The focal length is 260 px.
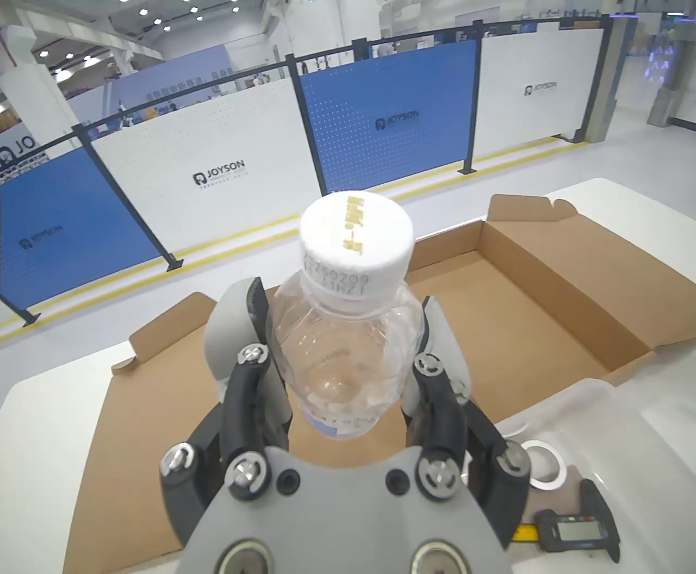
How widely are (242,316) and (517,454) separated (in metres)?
0.104

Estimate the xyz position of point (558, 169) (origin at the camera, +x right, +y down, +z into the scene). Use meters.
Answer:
(1.909, -1.151, 2.196)

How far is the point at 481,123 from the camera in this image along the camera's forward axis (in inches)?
89.47

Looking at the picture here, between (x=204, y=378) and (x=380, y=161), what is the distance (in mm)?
2411

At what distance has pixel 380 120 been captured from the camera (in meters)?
2.066

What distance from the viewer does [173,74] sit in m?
1.871

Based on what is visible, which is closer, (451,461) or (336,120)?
(451,461)

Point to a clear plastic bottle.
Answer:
[348,348]

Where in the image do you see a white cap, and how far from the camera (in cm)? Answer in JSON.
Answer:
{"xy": [357, 235], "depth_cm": 7.8}

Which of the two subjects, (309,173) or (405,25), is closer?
(309,173)

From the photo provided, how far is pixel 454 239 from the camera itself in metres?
0.492

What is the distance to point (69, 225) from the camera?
188.5 cm

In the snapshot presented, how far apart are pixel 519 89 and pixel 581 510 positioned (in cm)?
309.0

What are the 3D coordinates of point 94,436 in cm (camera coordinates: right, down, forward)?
(-39.2, 21.6, 37.8)

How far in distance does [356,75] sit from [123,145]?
1722 mm

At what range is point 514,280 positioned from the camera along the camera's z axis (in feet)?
1.455

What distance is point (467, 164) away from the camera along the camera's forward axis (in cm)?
250.8

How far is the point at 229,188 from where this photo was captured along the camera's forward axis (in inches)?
82.60

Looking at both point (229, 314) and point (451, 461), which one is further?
point (229, 314)
